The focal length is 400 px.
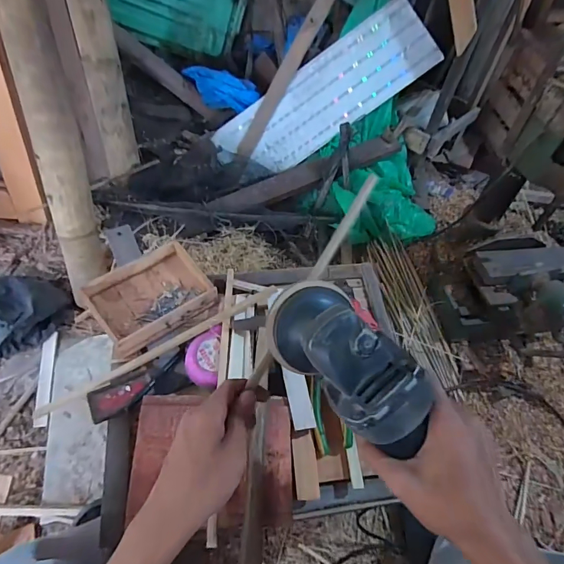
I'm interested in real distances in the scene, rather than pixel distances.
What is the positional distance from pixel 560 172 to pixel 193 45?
3.770 ft

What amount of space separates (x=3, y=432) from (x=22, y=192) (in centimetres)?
61.8

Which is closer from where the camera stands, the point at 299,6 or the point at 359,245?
the point at 359,245

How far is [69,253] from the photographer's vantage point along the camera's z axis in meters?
0.888

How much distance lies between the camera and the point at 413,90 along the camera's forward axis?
1.233 meters

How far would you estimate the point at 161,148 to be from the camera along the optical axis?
1239 mm

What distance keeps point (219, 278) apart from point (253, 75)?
858 mm

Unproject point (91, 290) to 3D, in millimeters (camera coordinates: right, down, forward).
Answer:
(-275, 12, 576)

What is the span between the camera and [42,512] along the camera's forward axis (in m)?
0.723

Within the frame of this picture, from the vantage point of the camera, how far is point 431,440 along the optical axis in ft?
1.006

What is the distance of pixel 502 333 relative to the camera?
93.5cm

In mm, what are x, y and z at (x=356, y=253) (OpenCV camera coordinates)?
(201, -79, 1073)

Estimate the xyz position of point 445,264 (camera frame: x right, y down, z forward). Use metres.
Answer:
(0.405, -0.044, 0.977)

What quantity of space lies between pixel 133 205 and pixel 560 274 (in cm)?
98.3

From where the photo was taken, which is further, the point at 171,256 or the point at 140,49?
the point at 140,49

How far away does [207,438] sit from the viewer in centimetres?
32.1

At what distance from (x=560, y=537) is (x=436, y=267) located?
0.600 meters

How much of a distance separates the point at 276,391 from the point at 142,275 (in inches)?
10.81

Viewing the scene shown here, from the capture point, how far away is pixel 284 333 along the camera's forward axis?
14.37 inches

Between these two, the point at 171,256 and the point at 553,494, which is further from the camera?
the point at 553,494

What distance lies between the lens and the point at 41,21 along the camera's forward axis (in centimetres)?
70.1

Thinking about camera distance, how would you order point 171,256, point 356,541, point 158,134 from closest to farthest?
1. point 171,256
2. point 356,541
3. point 158,134

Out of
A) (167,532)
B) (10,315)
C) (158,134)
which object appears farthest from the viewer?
(158,134)
